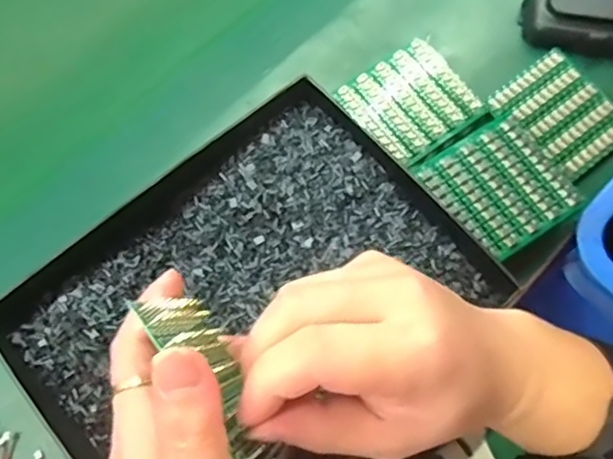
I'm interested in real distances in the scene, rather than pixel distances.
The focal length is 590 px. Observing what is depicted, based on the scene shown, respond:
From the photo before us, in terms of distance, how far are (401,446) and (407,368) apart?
0.047 m

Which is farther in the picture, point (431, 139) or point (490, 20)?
point (490, 20)

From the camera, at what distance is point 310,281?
0.243 m

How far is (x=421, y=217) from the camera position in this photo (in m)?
0.354

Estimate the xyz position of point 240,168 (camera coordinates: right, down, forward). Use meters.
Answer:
(-0.041, -0.037, 0.362)

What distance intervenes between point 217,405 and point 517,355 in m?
0.137

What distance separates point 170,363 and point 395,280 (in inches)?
3.58

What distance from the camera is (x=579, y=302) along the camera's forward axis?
445mm

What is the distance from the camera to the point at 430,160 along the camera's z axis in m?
0.405

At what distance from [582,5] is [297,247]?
31.2cm

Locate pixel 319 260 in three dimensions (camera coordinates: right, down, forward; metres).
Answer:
(0.008, 0.019, 0.357)

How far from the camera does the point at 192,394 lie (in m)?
0.209

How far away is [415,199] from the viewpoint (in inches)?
14.03

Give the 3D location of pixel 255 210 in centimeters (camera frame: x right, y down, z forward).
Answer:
(-3.1, -1.2, 36.2)

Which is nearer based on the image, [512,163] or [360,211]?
[360,211]

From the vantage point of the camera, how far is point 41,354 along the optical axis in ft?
1.076

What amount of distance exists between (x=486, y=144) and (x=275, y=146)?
15.1 centimetres

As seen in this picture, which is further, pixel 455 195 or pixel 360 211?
pixel 455 195

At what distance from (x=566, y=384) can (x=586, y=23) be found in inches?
12.46

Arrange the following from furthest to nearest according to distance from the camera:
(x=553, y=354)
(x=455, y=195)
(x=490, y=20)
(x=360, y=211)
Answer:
(x=490, y=20)
(x=455, y=195)
(x=360, y=211)
(x=553, y=354)

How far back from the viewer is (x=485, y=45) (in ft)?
1.566

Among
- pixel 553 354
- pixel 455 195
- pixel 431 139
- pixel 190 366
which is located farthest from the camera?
pixel 431 139

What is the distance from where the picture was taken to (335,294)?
23.1cm
